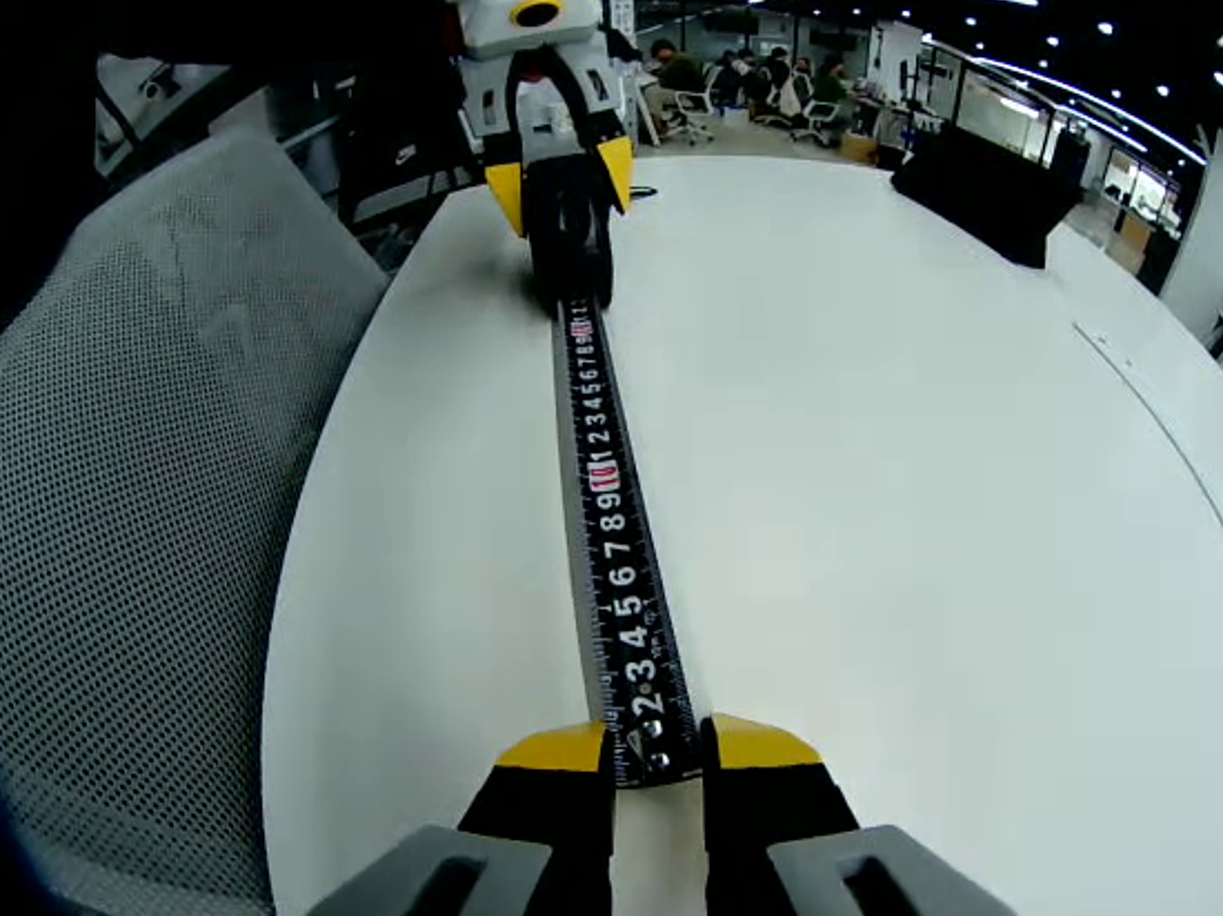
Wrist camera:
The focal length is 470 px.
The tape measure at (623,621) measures 0.024m across.
